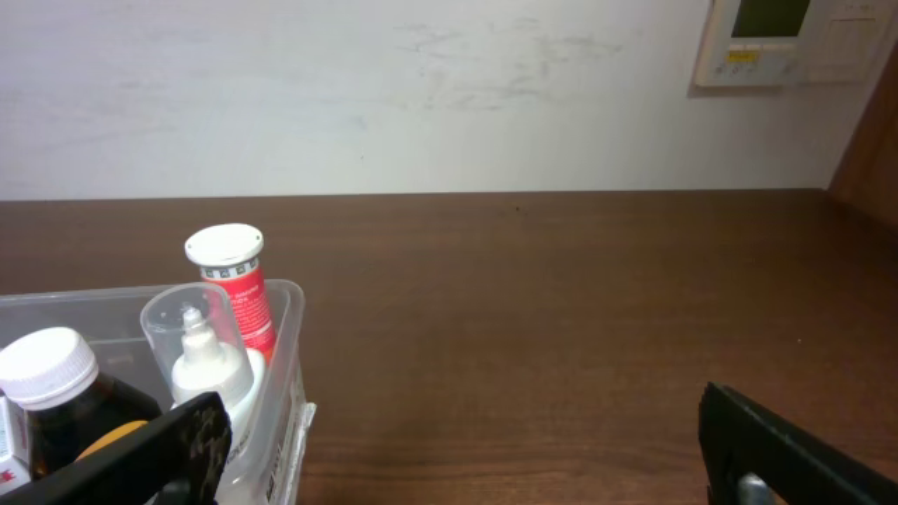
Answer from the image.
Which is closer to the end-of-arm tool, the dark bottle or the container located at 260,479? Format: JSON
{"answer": "container"}
